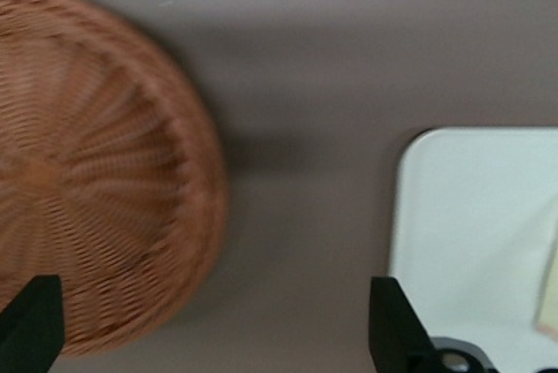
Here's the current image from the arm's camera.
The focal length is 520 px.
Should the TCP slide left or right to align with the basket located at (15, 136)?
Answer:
Left.
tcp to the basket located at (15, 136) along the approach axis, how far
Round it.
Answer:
25 cm.
